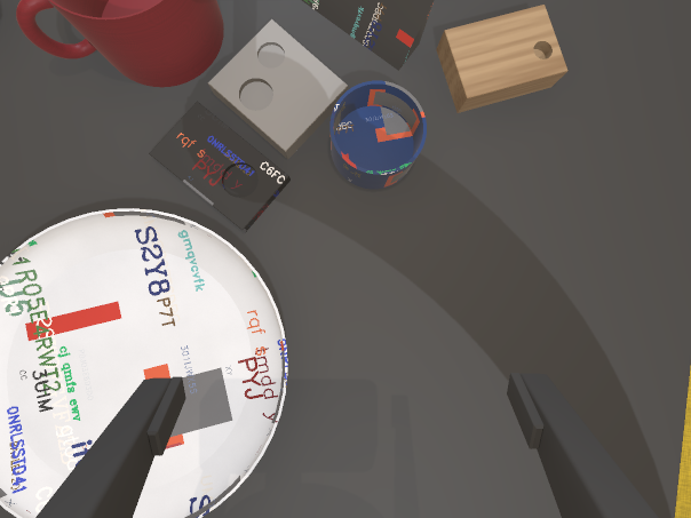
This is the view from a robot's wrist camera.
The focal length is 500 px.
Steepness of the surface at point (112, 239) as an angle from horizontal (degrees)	22 degrees
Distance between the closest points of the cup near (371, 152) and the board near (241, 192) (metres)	0.036m
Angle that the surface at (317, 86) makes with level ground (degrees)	0 degrees
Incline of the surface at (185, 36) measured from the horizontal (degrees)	89 degrees
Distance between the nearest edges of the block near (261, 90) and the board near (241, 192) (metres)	0.011m
